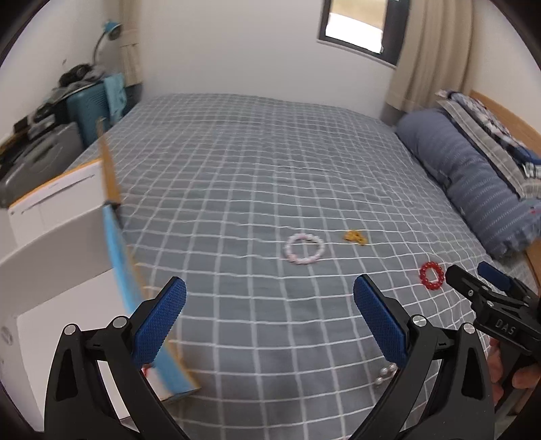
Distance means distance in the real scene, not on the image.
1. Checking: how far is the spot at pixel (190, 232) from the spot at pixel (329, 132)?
Approximately 0.755 metres.
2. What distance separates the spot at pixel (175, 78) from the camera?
Approximately 0.865 metres.
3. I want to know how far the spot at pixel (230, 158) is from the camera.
That's 0.583 metres.
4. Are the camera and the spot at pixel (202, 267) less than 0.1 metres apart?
no
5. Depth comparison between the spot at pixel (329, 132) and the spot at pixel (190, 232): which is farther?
The spot at pixel (329, 132) is the farther one.
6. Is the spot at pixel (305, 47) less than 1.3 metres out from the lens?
yes
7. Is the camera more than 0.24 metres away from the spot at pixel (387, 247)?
yes
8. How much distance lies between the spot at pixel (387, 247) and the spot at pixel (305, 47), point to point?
Roughly 1.048 metres.
